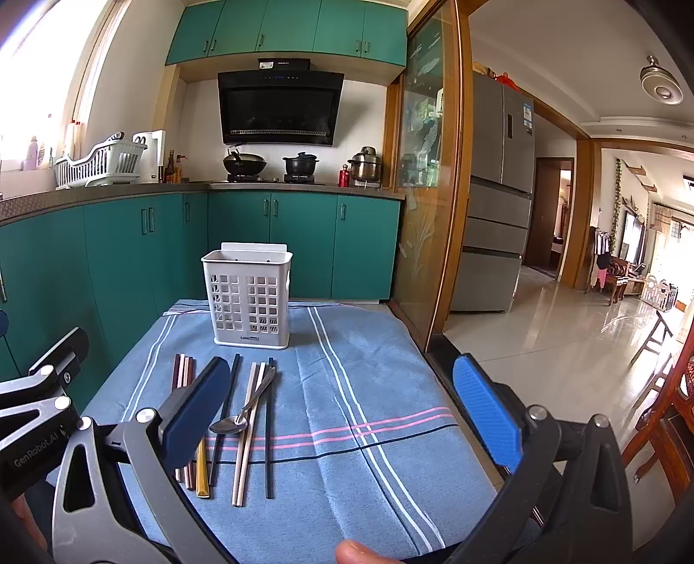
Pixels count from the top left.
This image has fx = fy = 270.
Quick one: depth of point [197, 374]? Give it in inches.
13.9 in

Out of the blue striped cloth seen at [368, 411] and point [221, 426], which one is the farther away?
the blue striped cloth seen at [368, 411]

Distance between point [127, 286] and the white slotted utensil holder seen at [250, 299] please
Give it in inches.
27.3 in

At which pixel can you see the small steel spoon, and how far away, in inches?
[243, 411], 11.7 in

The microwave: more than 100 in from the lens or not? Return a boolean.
I don't see the microwave anywhere in the frame.

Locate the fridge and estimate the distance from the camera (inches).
[499, 195], 63.9 in

